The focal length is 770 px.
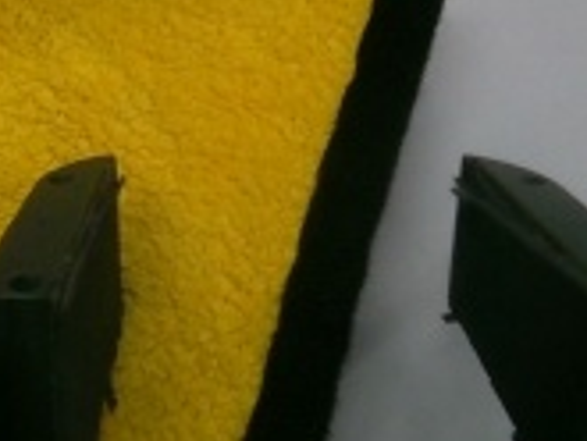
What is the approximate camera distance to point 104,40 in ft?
0.42

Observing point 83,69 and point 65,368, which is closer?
point 65,368

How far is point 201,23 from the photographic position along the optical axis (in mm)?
129

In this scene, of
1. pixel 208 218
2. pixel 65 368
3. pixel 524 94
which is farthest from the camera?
pixel 524 94

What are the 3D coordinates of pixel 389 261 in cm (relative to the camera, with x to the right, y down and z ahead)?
(1.5, 0.6, 12.8)

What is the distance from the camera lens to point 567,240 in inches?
3.19

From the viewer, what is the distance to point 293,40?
0.13 m

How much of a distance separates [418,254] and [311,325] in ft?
0.08

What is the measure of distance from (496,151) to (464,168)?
3.9 cm

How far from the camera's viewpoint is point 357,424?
0.12 m

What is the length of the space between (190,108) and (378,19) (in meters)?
0.03

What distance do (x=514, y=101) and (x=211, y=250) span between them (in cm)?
6.3

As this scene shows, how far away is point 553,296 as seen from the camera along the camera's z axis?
0.264 ft

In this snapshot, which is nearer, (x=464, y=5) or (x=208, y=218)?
(x=208, y=218)

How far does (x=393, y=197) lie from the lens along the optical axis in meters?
0.13

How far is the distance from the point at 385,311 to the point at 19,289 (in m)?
0.07

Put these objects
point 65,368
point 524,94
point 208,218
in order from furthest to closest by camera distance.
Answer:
point 524,94, point 208,218, point 65,368

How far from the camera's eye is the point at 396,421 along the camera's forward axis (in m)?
0.12

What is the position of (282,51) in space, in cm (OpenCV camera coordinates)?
(-0.2, -2.8, 12.8)

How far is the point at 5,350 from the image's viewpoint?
0.07 m

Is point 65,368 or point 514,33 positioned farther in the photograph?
point 514,33

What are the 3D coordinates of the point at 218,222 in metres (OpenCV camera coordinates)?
(-0.012, 0.000, 0.119)

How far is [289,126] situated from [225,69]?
15 mm
